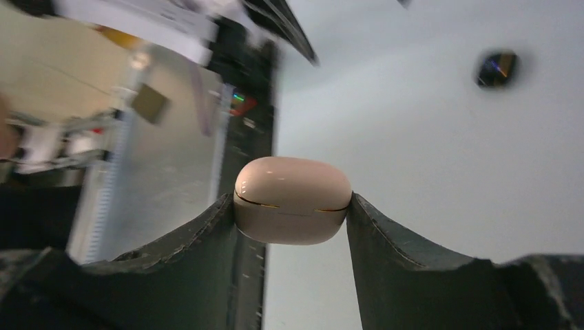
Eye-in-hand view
| the off-white capsule-shaped charging case span across (millimetres) | 51 |
| the off-white capsule-shaped charging case z distance from camera (millimetres) | 127 |
